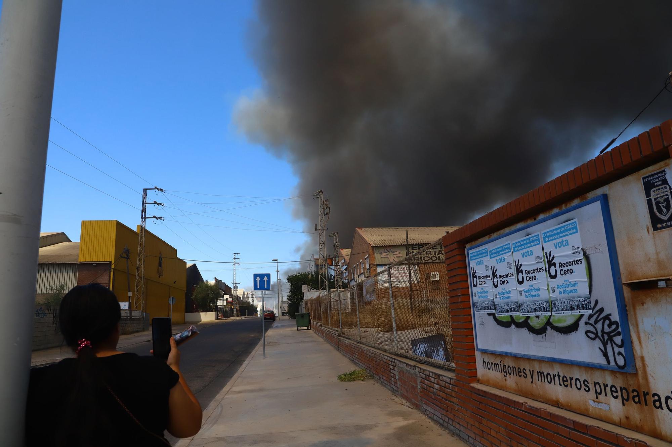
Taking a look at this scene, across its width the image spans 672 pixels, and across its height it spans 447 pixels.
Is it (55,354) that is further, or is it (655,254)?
(55,354)

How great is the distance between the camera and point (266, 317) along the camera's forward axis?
57.7 meters

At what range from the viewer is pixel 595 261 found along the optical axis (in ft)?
9.27

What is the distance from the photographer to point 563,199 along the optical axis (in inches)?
124

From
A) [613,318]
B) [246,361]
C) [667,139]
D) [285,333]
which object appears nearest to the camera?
[667,139]

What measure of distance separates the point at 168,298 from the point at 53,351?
3272 cm

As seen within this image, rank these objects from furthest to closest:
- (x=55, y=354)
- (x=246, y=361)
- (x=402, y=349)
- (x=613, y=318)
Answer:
(x=55, y=354) > (x=246, y=361) > (x=402, y=349) > (x=613, y=318)

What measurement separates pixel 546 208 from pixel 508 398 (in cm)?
157

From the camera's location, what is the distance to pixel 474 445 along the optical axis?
4297 millimetres

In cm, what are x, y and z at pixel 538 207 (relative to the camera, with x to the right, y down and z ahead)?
(150, -12, 340)

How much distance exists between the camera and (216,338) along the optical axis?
2192cm

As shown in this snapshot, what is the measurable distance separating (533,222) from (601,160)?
0.87 m

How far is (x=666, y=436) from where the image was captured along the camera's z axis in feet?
7.67

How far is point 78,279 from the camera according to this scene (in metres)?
36.7

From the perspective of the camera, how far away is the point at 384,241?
4338cm

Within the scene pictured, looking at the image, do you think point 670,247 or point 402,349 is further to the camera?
point 402,349

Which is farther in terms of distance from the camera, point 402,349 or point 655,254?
point 402,349

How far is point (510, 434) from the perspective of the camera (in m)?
3.68

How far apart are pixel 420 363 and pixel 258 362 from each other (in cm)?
744

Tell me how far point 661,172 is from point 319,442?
4.06m

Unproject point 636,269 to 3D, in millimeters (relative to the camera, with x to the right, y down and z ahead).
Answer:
(1657, 255, 2529)

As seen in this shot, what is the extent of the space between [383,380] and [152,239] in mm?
42264

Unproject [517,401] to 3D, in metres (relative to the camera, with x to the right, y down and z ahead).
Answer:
(1.42, 1.38, 3.57)
